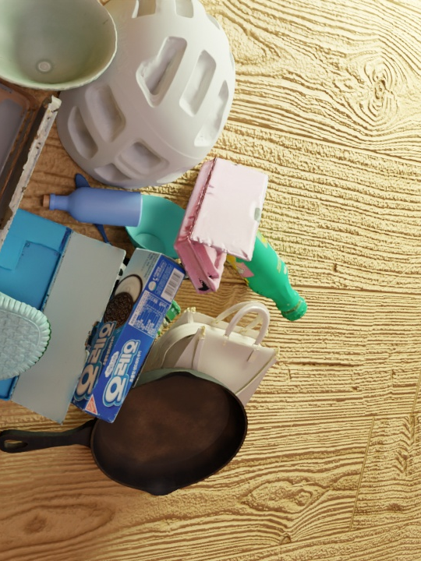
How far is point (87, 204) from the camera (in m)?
0.93
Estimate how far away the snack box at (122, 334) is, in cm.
93.6
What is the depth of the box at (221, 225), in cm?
99.1
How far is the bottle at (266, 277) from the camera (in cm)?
114.9
